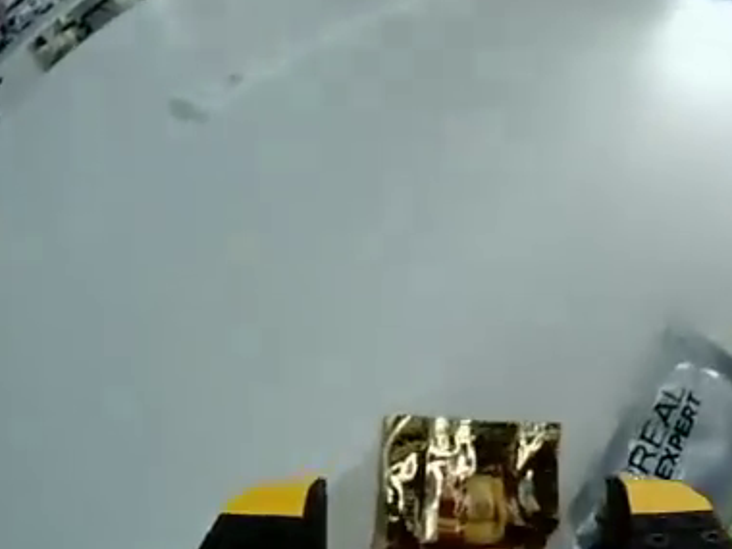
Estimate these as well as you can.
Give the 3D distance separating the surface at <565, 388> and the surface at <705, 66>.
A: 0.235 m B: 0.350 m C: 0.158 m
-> B
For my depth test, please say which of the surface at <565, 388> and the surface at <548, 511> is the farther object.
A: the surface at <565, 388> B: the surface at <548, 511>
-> A
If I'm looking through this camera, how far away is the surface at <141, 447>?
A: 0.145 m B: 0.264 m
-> A
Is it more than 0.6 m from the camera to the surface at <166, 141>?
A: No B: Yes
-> A
